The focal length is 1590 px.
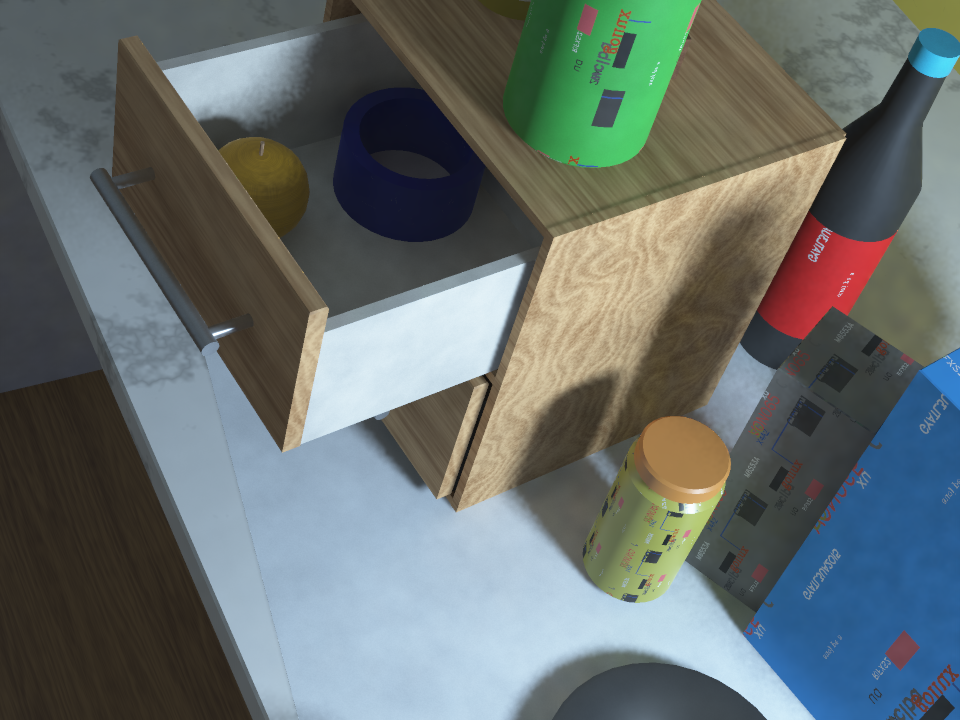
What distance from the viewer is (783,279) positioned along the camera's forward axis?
3.891 ft

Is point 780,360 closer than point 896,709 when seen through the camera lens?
No

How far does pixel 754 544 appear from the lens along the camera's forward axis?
3.460 feet

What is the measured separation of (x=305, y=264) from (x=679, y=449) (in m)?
0.26

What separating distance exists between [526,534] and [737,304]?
0.706ft

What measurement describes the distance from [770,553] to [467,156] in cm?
33.2

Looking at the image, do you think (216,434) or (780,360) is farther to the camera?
(780,360)

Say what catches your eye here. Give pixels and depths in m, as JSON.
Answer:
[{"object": "jar", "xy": [656, 508], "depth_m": 0.990}, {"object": "bottle", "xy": [854, 207], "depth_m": 1.110}]

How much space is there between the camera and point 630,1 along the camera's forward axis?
829 mm

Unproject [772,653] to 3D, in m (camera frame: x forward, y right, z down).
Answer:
(1.060, 0.195, 0.196)

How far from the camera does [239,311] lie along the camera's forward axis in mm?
904

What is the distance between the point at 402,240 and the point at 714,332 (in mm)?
233

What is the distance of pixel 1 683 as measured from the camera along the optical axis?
1680 mm

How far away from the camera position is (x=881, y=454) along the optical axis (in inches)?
35.78

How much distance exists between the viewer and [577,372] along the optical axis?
1034 mm

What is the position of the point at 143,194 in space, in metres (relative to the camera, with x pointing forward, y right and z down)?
(0.975, -0.207, -0.102)

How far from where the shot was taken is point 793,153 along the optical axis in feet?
3.20

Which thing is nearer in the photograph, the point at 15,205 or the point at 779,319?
the point at 779,319
